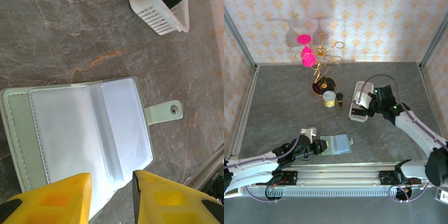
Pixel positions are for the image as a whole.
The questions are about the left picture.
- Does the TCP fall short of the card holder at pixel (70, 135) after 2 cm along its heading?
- Yes.
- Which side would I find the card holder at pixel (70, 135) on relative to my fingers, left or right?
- Left.
